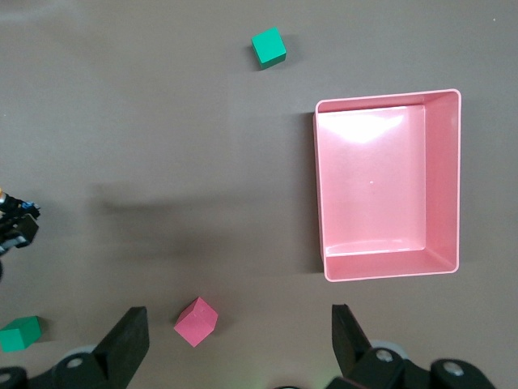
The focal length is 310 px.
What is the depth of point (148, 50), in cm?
60.5
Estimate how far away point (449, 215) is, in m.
0.570
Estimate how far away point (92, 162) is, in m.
0.645
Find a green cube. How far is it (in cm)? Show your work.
Position in the image: (267, 44)
Edge pixels: (256, 53), (282, 42)
Apparent span = √((282 - 256)² + (53 - 42)²) = 28 px
True span ≈ 5.0 cm
Distance from the camera = focal length × true span / apparent span = 310 × 5.0 / 28 = 55.4 cm
